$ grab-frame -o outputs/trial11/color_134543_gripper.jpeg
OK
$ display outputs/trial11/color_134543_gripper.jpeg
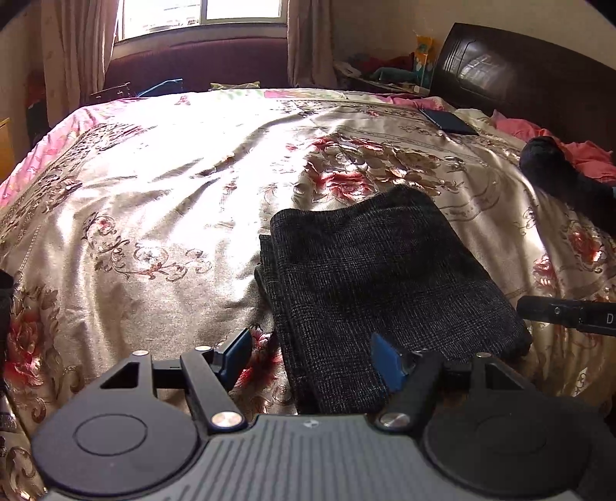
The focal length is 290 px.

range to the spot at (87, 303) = 21.2 cm
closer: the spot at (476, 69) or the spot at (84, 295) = the spot at (84, 295)
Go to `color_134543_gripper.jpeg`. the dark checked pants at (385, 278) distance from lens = 22.8 cm
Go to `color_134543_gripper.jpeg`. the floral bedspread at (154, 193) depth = 34.9 cm
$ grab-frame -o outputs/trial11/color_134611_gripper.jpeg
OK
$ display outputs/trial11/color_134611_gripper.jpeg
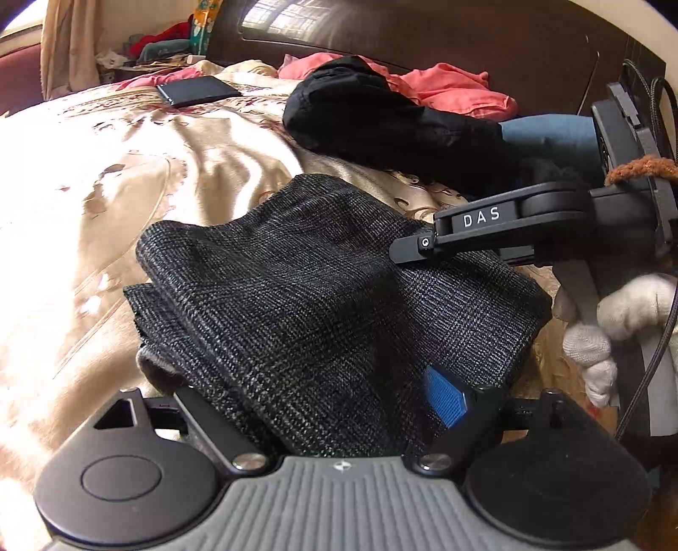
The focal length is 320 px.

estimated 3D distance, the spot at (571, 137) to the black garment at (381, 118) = 34.9 cm
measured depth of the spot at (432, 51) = 61.1 cm
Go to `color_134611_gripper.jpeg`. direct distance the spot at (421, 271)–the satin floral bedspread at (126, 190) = 24.4 cm
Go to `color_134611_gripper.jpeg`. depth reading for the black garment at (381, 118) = 32.9 cm
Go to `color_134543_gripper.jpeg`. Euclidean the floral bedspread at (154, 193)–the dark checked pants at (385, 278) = 32.4 cm
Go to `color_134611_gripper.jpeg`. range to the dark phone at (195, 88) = 56.6 cm
